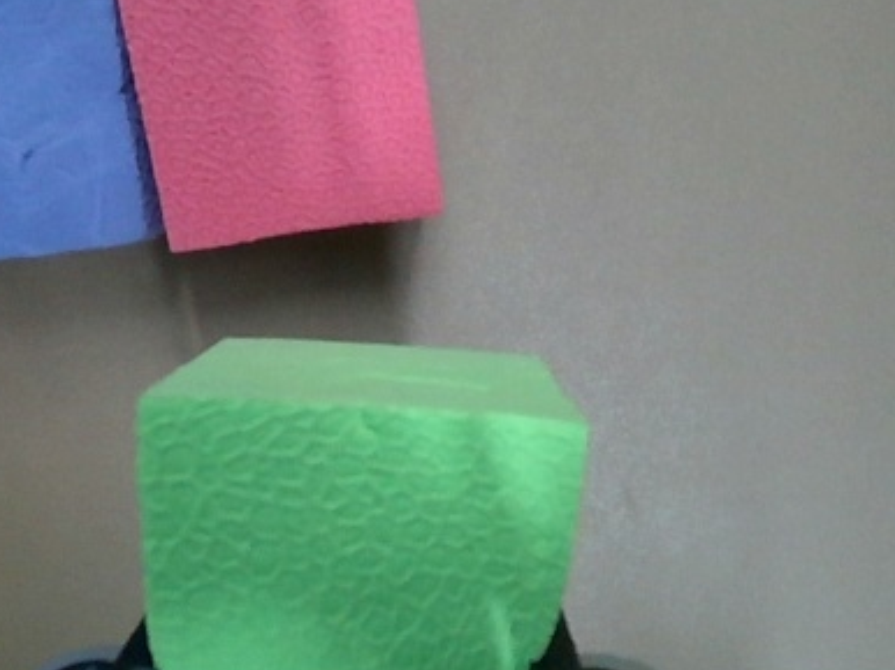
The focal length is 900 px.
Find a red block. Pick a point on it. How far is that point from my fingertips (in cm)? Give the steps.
Where the fingertips would meet: pixel (363, 637), depth ≈ 16.4 cm
Red block: pixel (279, 89), depth ≈ 18.6 cm
Forward = object depth - fingertip depth = 18.6 - 16.4 = 2.2 cm
Right of the fingertips ≈ -1.9 cm
Down from the fingertips ≈ -10.5 cm
Straight-line distance = √(forward² + right² + down²) = √(2.2² + (-1.9)² + (-10.5)²) = 10.9 cm
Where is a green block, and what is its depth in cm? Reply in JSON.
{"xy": [355, 578], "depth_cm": 11.9}
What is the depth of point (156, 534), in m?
0.117
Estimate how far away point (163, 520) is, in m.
0.117
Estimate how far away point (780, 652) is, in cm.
28.7
